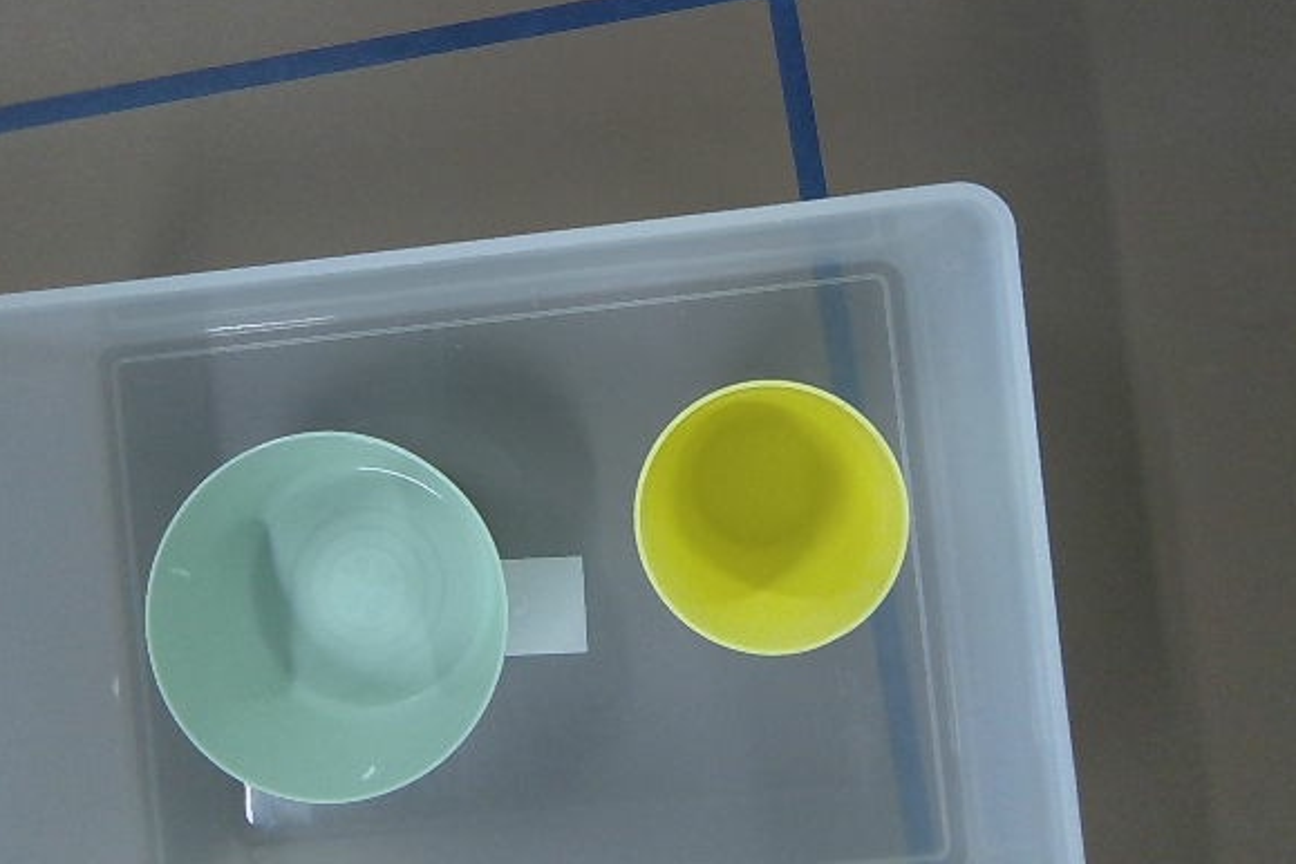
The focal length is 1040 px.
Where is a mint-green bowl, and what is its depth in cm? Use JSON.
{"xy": [327, 605], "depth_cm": 37.1}
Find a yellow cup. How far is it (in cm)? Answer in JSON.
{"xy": [768, 511], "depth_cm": 36.2}
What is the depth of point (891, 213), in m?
0.29
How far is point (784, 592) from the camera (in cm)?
32.7
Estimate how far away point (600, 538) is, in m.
0.38
